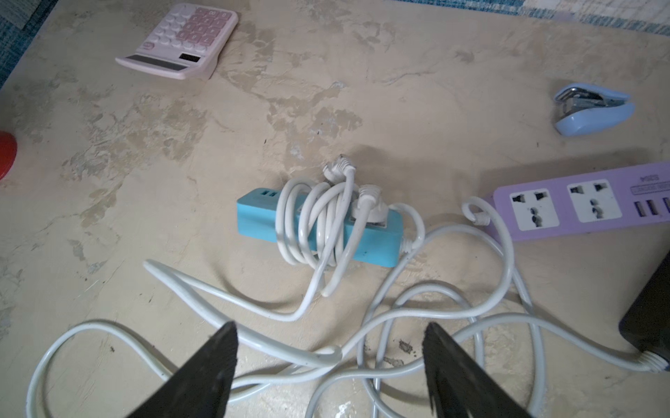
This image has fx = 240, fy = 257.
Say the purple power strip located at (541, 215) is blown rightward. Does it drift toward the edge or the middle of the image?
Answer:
The edge.
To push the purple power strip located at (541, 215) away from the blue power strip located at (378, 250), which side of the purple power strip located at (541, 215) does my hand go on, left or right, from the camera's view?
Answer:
Left.
